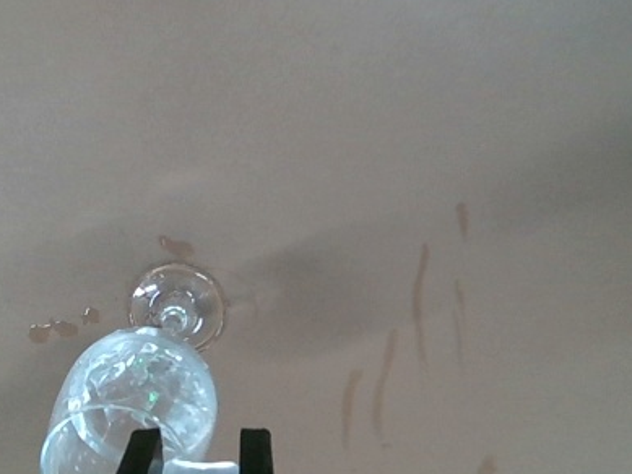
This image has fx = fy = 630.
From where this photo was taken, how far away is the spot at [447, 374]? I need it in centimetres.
46.9

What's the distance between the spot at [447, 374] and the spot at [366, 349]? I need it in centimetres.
6.2

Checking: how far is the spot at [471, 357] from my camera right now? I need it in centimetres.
46.7

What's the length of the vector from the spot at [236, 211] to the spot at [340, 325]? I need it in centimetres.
11.1

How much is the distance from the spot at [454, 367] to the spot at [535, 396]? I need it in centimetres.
6.4

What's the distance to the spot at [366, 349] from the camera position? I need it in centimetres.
46.1

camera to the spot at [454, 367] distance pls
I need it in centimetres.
46.8

